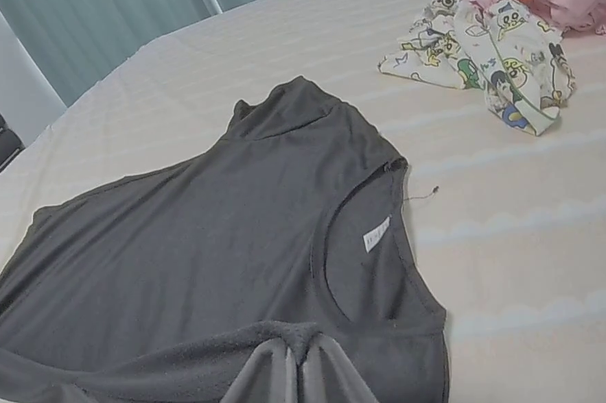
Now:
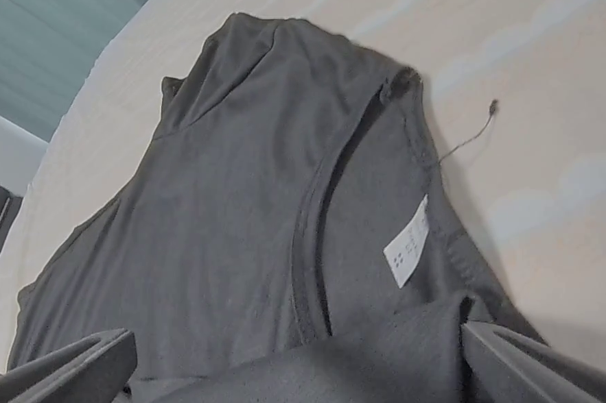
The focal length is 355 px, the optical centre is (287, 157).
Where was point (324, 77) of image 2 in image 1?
[357, 146]
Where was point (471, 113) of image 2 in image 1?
[424, 188]
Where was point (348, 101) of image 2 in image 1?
[367, 163]
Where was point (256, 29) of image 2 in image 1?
[319, 98]
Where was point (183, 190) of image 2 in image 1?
[241, 179]
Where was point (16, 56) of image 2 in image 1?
[69, 8]
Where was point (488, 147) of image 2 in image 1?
[426, 205]
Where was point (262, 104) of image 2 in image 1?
[313, 147]
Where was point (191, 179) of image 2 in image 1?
[249, 174]
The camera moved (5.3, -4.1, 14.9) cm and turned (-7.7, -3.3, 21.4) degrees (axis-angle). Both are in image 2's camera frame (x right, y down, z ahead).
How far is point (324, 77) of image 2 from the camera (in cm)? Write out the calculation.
Same point in image 1: (357, 146)
Lens distortion: small
Corrected for the turn = (357, 146) rotated by (7.7, 3.3, -21.4) degrees = (361, 69)
Disparity in x = 361 − 324 = 37 px
Pixels from centre = 361 − 287 = 74 px
Depth = (focal length × move right − pixels from centre × move ahead) / disparity = (355 × 5.3 − 74 × 14.9) / 37 = (1881.5 − 1102.6) / 37 = 778.9 / 37 = 21.1 cm
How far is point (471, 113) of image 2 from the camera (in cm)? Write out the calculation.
Same point in image 1: (424, 188)
Lens distortion: too large to triangulate
Estimated depth ≈ 14.3 cm
